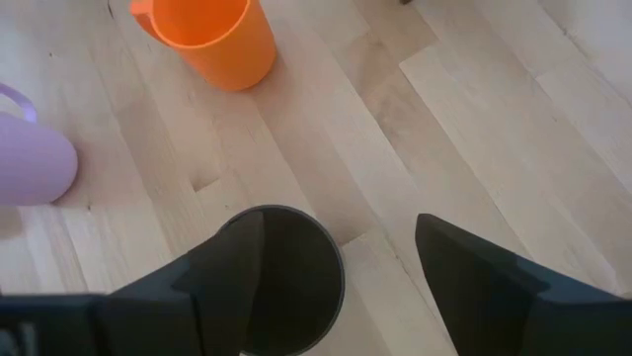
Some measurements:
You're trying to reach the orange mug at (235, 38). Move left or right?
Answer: left
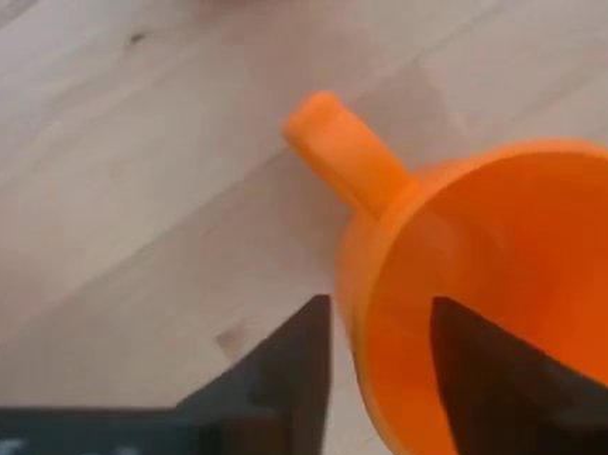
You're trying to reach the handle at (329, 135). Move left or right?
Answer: left
